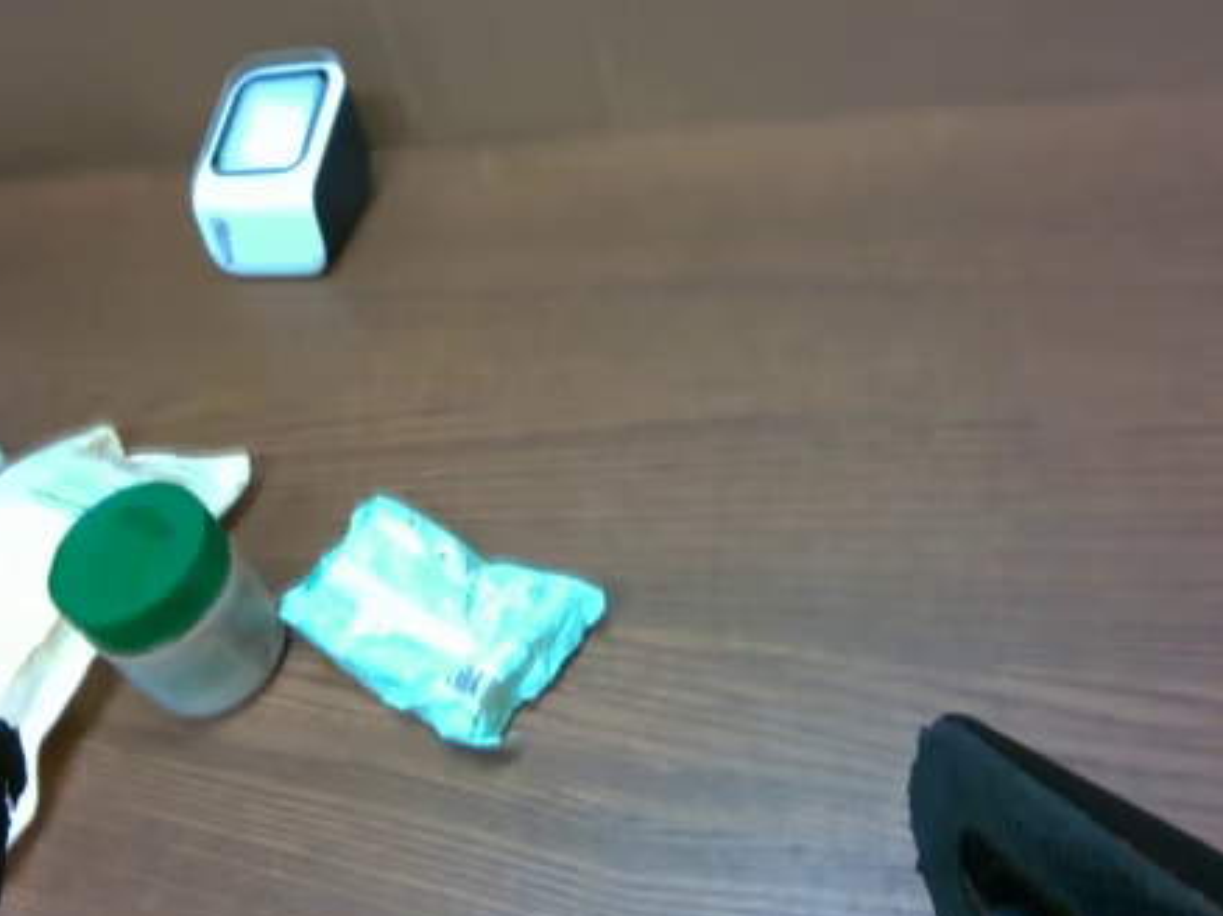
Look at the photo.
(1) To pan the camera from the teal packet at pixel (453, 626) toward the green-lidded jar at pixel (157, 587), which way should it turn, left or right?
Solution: Left.
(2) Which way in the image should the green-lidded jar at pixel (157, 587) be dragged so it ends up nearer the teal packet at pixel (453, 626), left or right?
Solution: Right.
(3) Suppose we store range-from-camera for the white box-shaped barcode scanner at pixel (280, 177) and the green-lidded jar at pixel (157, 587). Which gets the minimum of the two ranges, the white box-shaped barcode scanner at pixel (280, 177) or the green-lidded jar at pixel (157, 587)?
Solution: The green-lidded jar.
